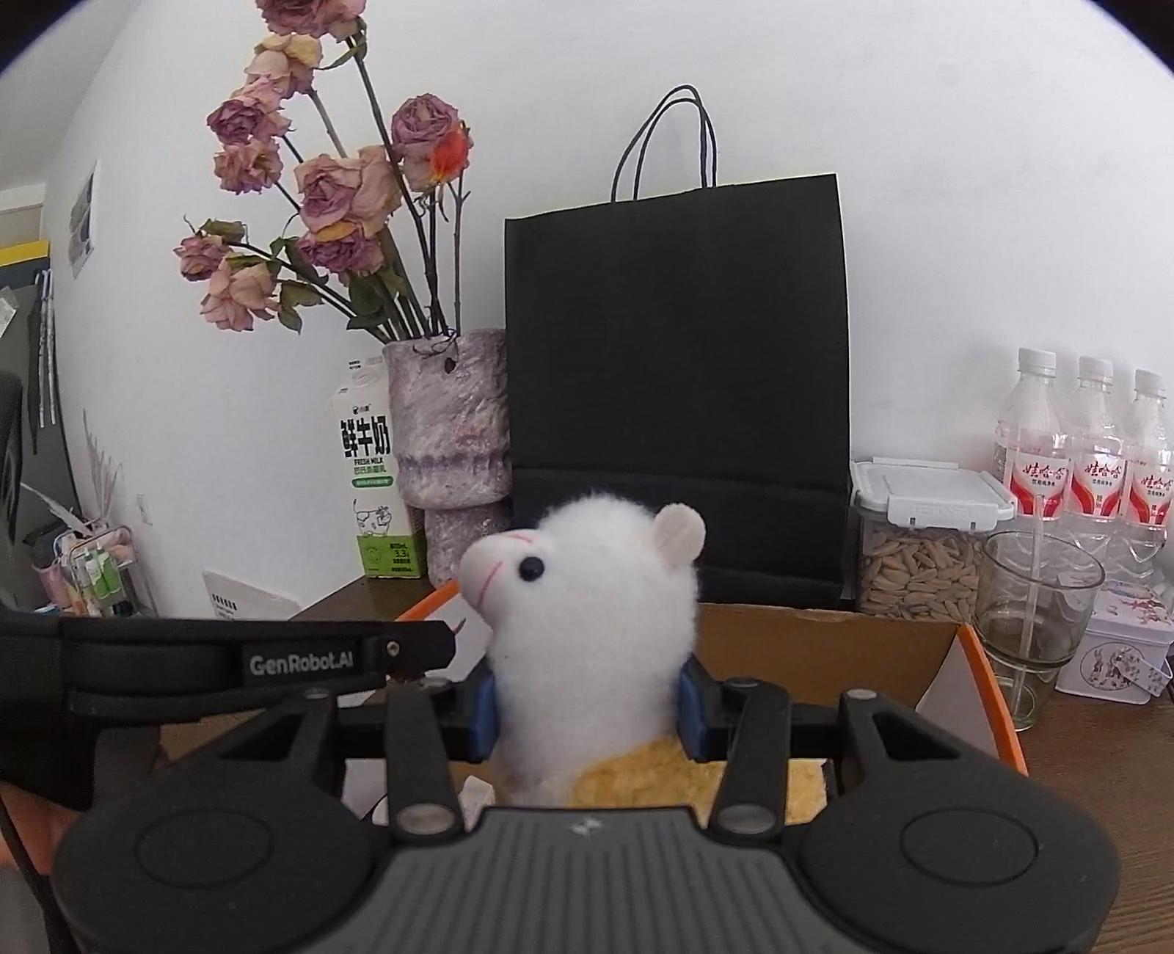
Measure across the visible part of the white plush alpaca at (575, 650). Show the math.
Physical span ~ 4.8 cm
Endpoints: (492, 666), (695, 629)
Apparent span = sqrt((695 - 492)**2 + (666 - 629)**2) = 206 px
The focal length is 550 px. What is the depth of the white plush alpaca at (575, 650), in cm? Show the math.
Depth = focal length * physical span / apparent span = 550 * 4.8 / 206 = 12.8 cm
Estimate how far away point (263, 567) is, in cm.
87.0
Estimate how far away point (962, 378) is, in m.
0.348
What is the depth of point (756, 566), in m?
0.361
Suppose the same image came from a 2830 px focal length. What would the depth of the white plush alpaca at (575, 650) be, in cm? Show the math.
Depth = focal length * physical span / apparent span = 2830 * 4.8 / 206 = 65.9 cm
